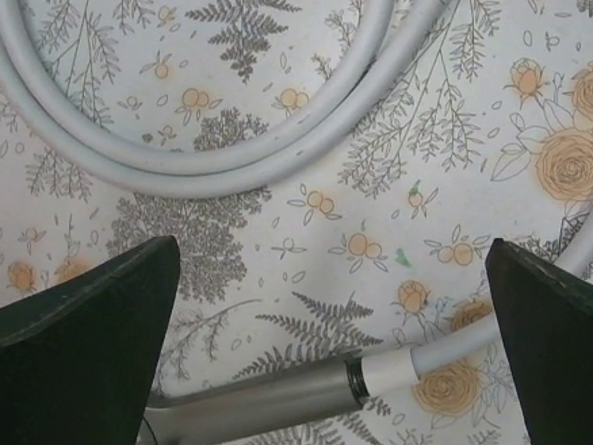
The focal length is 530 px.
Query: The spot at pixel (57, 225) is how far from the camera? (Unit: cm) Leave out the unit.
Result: 35.0
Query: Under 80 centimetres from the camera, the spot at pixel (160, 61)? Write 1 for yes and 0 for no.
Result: 1
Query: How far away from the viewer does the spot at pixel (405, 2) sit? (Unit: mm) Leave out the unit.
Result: 285
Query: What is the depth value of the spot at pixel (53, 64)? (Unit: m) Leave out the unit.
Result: 0.333
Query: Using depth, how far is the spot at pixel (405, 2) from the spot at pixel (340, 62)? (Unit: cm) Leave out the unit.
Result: 5.0
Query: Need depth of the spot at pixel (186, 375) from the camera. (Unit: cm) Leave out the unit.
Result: 34.9
